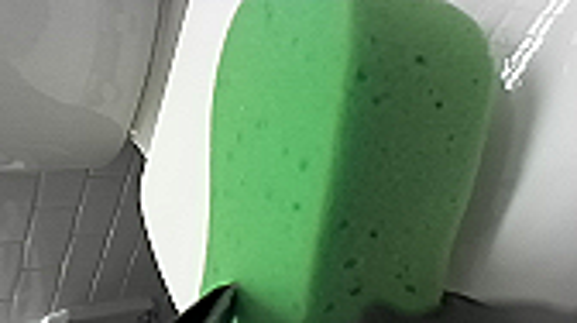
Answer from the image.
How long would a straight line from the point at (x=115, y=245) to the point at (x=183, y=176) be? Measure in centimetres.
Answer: 61.0 cm
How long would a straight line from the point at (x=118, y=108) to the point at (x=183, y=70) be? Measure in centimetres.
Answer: 17.3 cm
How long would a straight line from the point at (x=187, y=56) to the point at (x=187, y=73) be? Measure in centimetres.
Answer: 1.7 cm
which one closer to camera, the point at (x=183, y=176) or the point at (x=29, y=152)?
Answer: The point at (x=183, y=176)
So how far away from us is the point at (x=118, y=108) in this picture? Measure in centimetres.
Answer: 41.1 cm
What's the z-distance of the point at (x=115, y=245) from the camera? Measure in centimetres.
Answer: 76.1 cm
